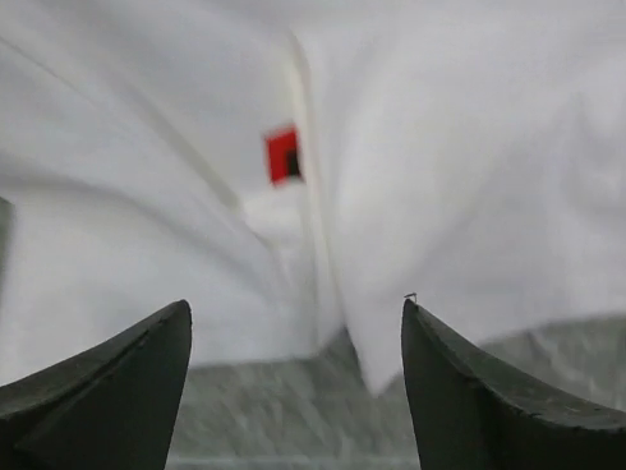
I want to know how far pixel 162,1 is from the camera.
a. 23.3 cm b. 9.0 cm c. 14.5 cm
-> a. 23.3 cm
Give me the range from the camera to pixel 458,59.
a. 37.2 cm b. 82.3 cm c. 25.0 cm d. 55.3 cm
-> c. 25.0 cm
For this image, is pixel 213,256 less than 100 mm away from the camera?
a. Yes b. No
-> b. No
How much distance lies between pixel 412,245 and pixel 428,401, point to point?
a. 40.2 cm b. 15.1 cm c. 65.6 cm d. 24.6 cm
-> b. 15.1 cm
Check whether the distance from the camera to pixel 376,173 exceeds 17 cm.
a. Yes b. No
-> a. Yes
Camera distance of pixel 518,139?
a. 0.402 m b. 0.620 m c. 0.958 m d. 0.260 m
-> d. 0.260 m
